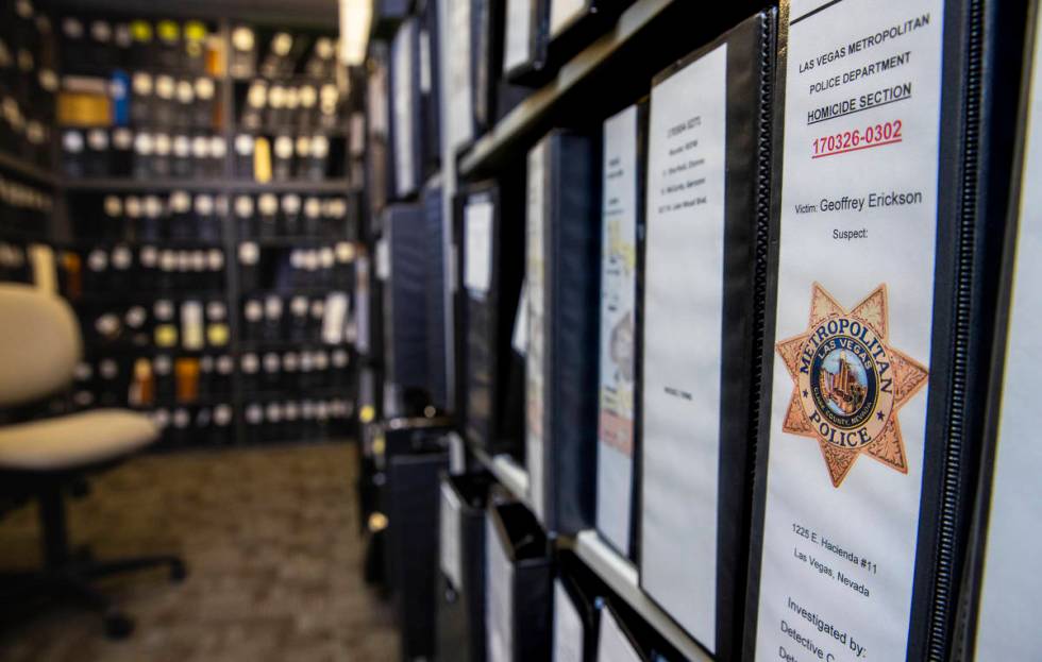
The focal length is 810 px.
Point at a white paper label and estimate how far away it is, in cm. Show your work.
Pixel: (684, 342)
Edge pixels: (679, 618), (692, 62)
Span in pixels = sqrt((692 - 679)**2 + (618 - 62)**2) = 556 px
Actual span ~ 27.5 cm
Depth = focal length * actual span / span in pixels = 810 * 27.5 / 556 = 40.1 cm
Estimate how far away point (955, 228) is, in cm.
25.5
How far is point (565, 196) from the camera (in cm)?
52.3
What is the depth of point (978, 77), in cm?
24.8
